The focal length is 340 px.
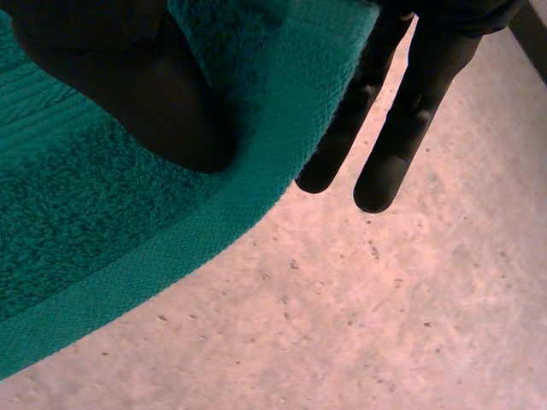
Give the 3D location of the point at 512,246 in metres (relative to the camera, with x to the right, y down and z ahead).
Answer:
(0.586, 0.107, 0.808)

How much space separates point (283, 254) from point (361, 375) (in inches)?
9.48

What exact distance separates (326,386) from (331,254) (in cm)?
21.0

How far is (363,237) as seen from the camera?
631mm

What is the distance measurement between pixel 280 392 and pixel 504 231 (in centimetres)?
66.8

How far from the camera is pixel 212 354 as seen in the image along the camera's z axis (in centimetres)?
47.0

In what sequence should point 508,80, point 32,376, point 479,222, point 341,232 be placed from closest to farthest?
point 32,376
point 341,232
point 479,222
point 508,80

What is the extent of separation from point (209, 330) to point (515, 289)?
0.716 m

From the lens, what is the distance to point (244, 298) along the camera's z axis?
509mm

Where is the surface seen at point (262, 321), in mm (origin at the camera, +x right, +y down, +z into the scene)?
(-12, 182, 511)

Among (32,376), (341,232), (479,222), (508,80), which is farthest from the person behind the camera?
(508,80)

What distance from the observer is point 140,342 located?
1.437 ft

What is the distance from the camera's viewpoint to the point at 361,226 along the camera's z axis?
0.635m

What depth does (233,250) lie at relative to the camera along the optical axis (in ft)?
1.712

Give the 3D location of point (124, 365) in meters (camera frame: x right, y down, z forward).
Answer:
(-0.186, 0.207, 0.425)

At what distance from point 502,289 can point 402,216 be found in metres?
0.310

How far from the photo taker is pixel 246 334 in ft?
1.628

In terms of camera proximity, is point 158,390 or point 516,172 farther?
point 516,172

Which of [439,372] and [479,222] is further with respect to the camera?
[479,222]

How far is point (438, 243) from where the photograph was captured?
70.7 cm

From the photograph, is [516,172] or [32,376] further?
[516,172]

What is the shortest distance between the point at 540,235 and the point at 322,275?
68.4 centimetres

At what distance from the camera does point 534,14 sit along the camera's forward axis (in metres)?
1.035
